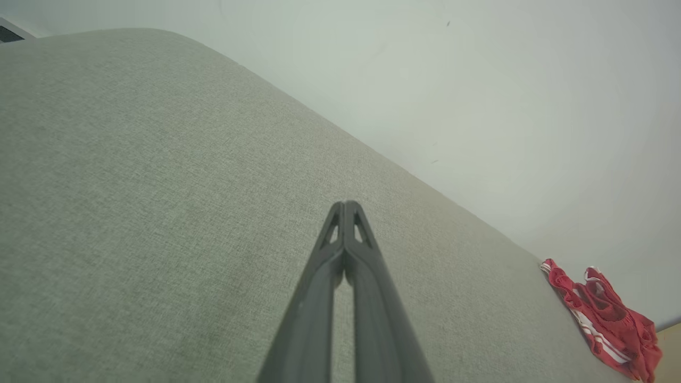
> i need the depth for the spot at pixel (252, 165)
25.4 cm
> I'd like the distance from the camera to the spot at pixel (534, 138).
60.6 cm
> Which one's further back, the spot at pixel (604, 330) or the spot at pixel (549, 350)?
the spot at pixel (604, 330)
